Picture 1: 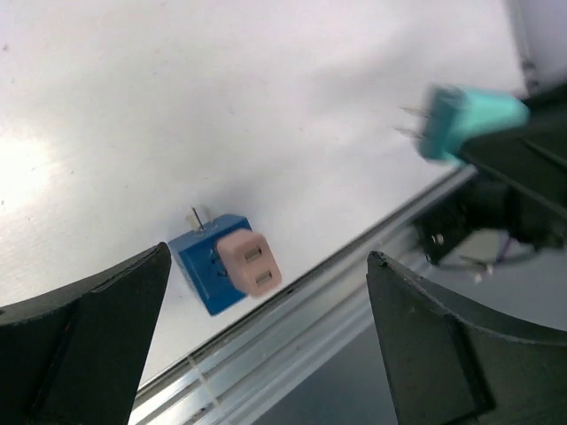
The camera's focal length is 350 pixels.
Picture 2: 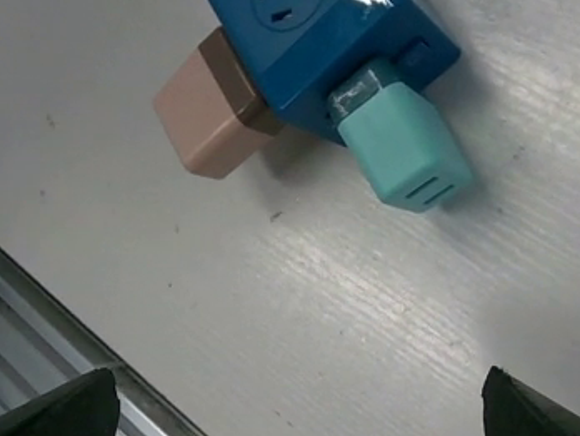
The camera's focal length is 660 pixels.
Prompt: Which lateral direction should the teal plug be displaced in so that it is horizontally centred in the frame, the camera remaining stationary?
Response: left

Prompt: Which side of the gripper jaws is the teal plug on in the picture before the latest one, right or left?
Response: right

